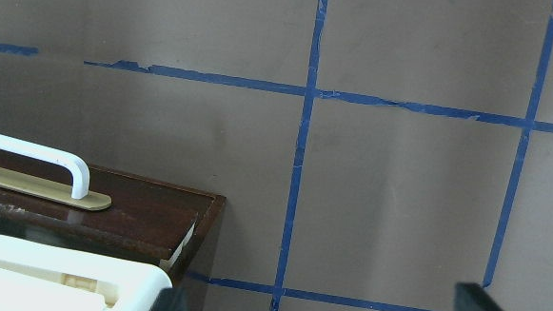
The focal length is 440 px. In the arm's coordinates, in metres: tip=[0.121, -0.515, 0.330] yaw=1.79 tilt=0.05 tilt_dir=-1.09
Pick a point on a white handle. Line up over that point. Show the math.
White handle: at (70, 162)
Spot straight below the gripper: (308, 151)
Error right in the picture ≈ -0.182 m
Error up in the picture ≈ 0.019 m, after correcting for the viewing angle (in raw pixels, the point is below the landing spot)
Picture right, in the arm's axes = (cos(yaw), sin(yaw)) = (cos(1.79), sin(1.79)) = (-0.217, 0.976)
Picture up, in the arm's axes = (-sin(yaw), cos(yaw)) = (-0.976, -0.217)
Move = error right * picture right + error up * picture up = -0.182 * (-0.217, 0.976) + 0.019 * (-0.976, -0.217) = (0.021, -0.182) m
Goal = tip + move = (0.121, -0.515) + (0.021, -0.182) = (0.142, -0.697) m
Distance to move = sqrt(0.021^2 + (-0.182)^2) = 0.183 m
Lined up to begin with (within 0.02 m)? 0.183 >= 0.02, so no
